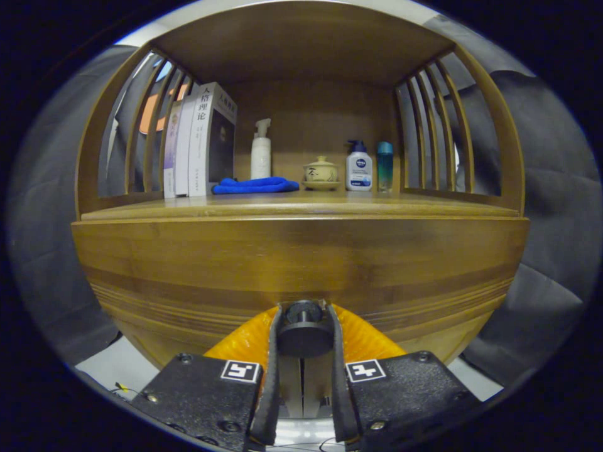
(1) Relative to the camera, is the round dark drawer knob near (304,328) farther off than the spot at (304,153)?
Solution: no
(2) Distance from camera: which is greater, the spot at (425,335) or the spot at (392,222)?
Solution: the spot at (425,335)
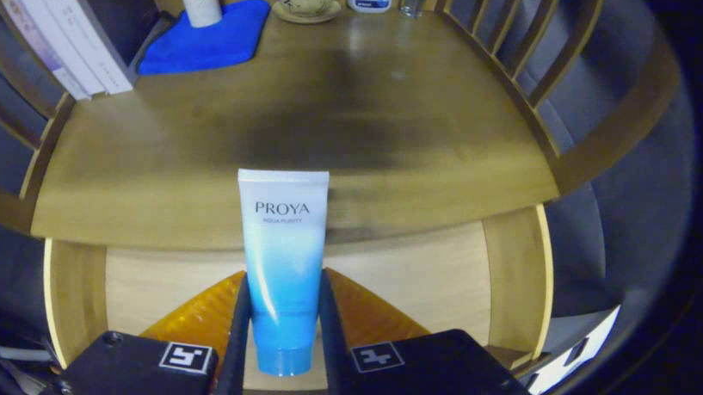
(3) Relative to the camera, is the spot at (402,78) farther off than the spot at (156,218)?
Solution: yes
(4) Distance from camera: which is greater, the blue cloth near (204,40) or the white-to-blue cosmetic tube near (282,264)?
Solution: the blue cloth
